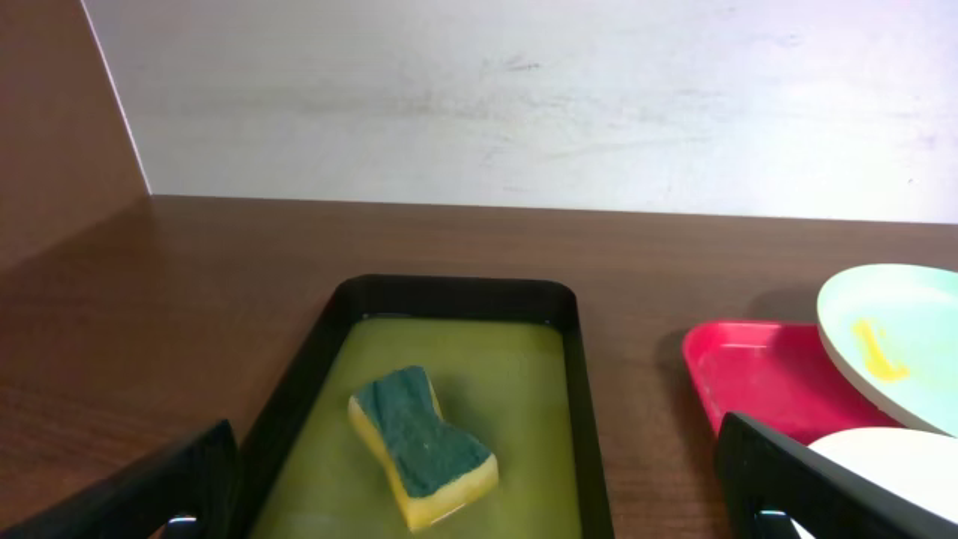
lateral/vertical alignment correction for the yellow-and-green sponge
[1] left 2.0 centimetres and down 13.0 centimetres [2] left 2.0 centimetres and up 13.0 centimetres

[1]

The plate located at 886,301, left of the hand or right of it?
[1] right [2] left

[1]

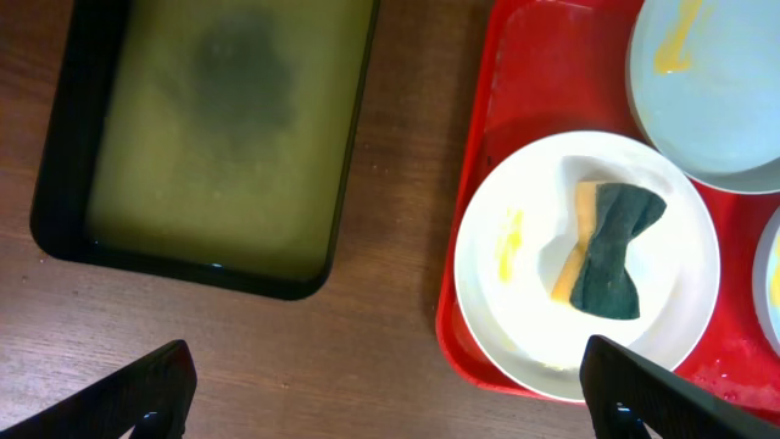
lateral/vertical alignment correction for the tray located at 551,89
[1] left 12.0 centimetres and down 3.1 centimetres [2] right 12.0 centimetres and up 3.1 centimetres [3] left 12.0 centimetres and up 3.1 centimetres [4] right 12.0 centimetres and down 3.1 centimetres

[2]

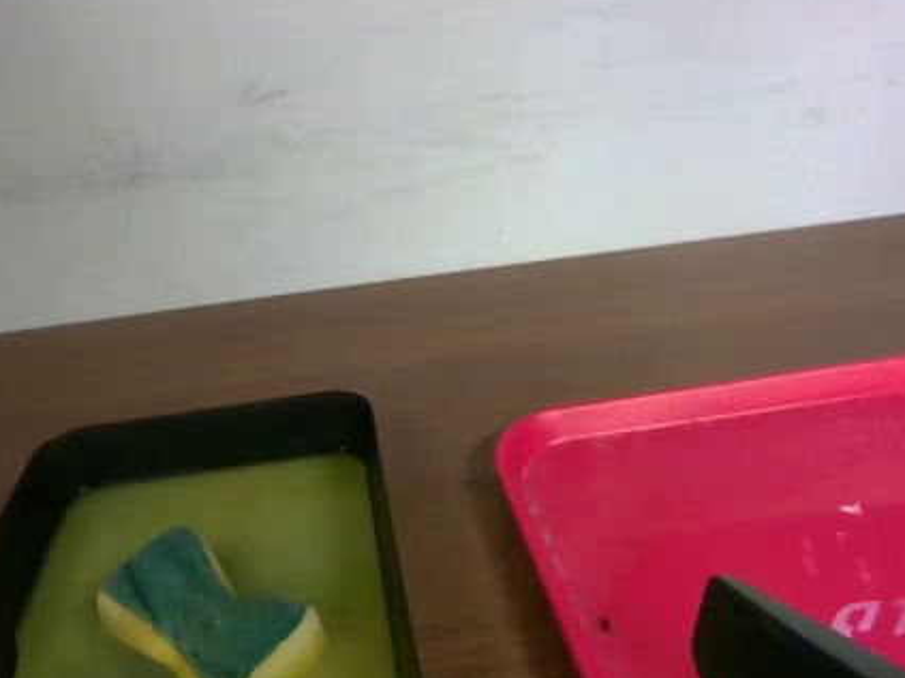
lateral/vertical alignment correction for the yellow-and-green sponge
[1] right 4.6 centimetres and down 13.7 centimetres [2] left 4.6 centimetres and down 13.7 centimetres [3] right 4.6 centimetres and up 13.7 centimetres [4] left 4.6 centimetres and up 13.7 centimetres

[2]

